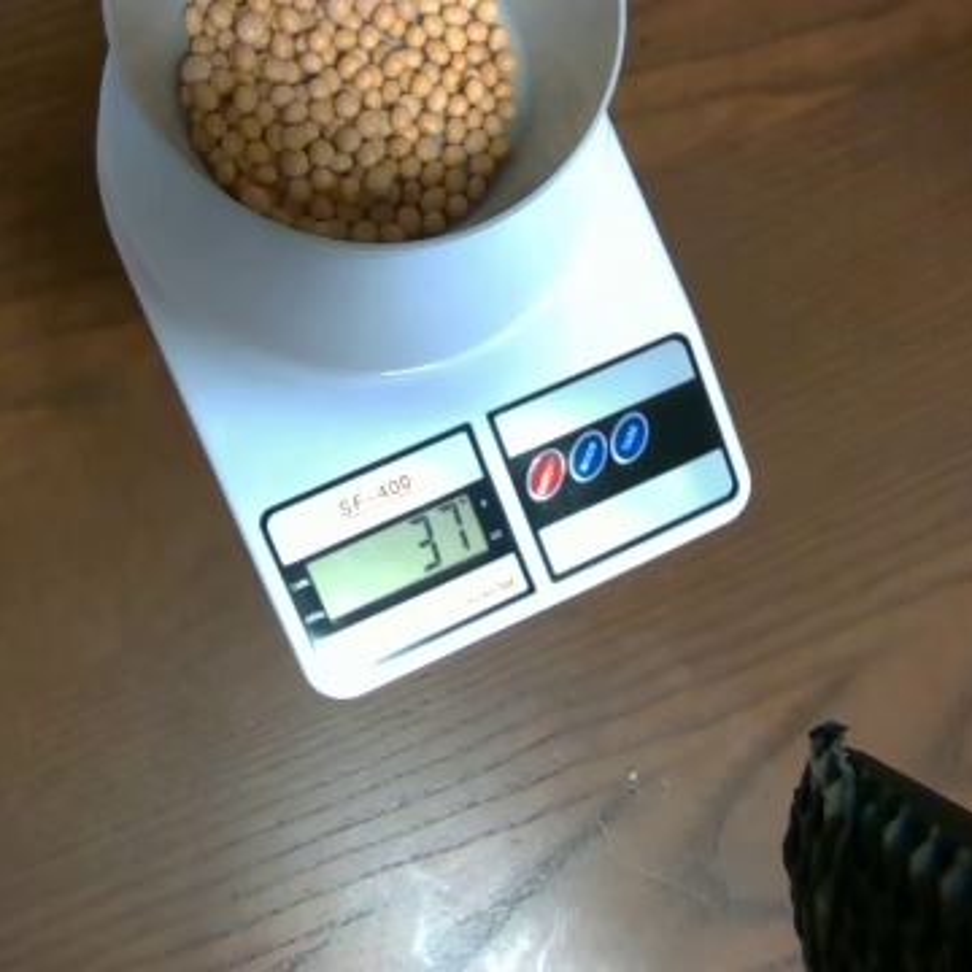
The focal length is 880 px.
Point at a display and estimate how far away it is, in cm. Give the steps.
Location: (430, 541)
Edge pixels: (319, 591), (477, 522)
Size in the image = √((477 − 319)² + (591 − 522)²) = 172 px
Physical size ≈ 5.1 cm
Distance = focal length × physical size / size in the image = 880 × 5.1 / 172 = 26.1 cm
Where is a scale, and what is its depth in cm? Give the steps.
Location: (454, 403)
Edge pixels: (183, 398), (647, 205)
Size in the image = √((647 − 183)² + (398 − 205)²) = 503 px
Physical size ≈ 15.1 cm
Distance = focal length × physical size / size in the image = 880 × 15.1 / 503 = 26.4 cm
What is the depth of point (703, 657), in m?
0.287
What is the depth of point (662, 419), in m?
0.269
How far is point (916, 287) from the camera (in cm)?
30.3
